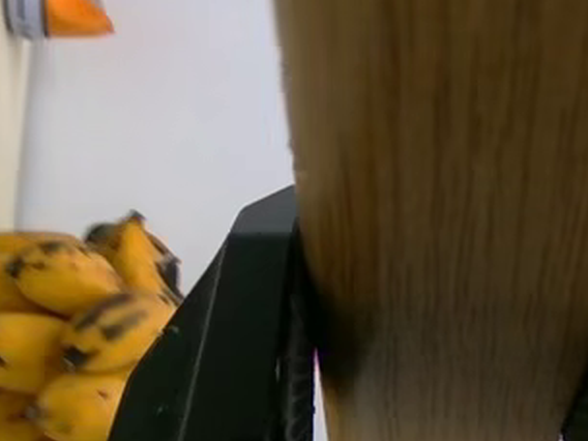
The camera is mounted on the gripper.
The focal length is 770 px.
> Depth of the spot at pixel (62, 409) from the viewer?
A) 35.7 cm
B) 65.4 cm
A) 35.7 cm
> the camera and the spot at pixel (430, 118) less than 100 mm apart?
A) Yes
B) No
A) Yes
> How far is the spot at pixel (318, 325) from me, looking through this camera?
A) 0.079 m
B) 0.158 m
A) 0.079 m
